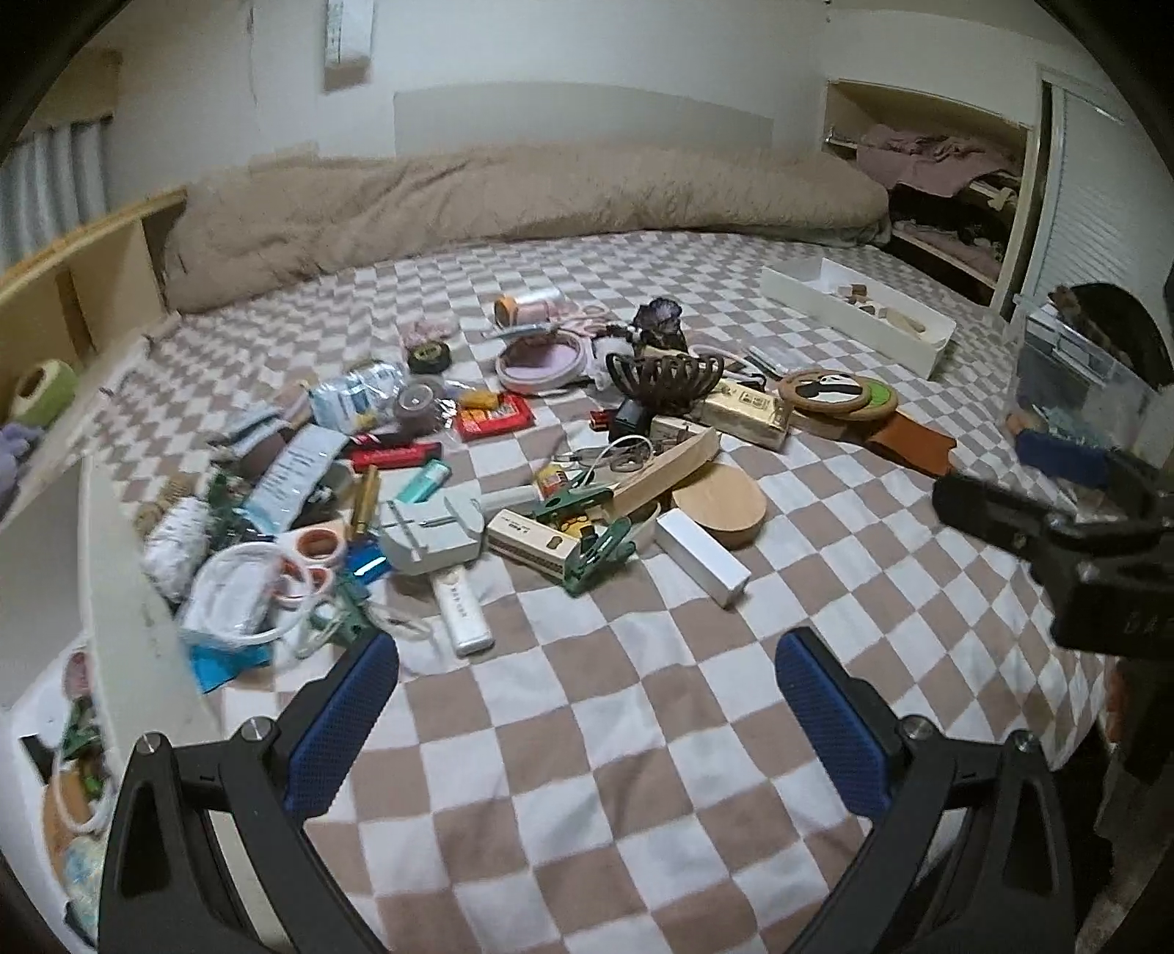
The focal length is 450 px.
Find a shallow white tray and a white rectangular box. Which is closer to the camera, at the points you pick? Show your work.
Shallow white tray: at (858, 316), depth ≈ 52.6 cm
White rectangular box: at (701, 556), depth ≈ 25.7 cm
Depths: 25.7 < 52.6
Closer to the camera: white rectangular box
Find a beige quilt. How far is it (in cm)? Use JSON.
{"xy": [514, 199], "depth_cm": 78.1}
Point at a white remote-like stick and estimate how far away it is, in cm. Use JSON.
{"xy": [461, 613], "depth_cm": 24.0}
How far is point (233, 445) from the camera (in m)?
0.326
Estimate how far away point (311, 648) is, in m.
0.221
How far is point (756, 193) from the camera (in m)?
0.846
